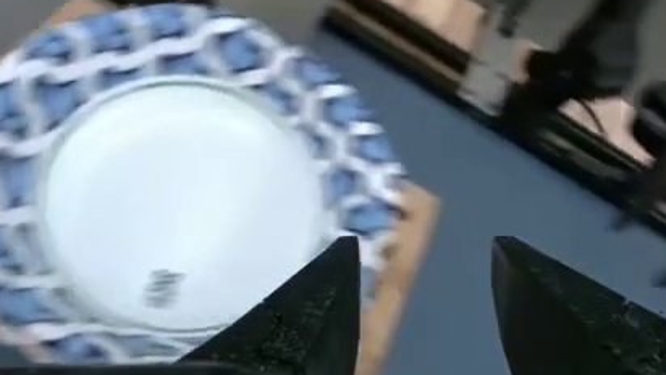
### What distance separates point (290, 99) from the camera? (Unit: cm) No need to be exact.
29 centimetres.

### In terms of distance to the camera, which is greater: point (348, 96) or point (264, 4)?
Point (264, 4).

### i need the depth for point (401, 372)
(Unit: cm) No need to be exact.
49 centimetres.

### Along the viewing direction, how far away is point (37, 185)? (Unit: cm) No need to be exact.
24 centimetres.

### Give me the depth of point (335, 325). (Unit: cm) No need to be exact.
8 centimetres.

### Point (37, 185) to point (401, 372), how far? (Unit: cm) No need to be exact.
36 centimetres.

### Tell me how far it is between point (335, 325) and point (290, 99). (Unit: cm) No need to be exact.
22 centimetres.

